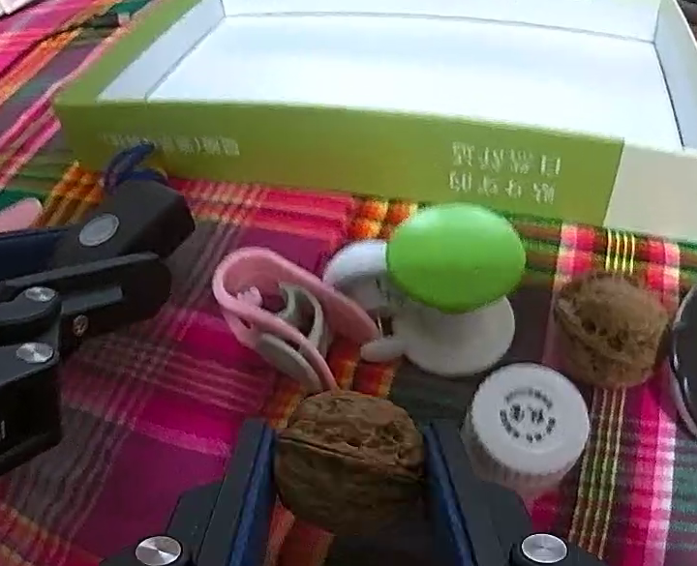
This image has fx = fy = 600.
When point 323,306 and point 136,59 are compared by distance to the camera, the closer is point 323,306.
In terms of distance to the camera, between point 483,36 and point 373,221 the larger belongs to point 483,36.
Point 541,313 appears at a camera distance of 15.9 cm.
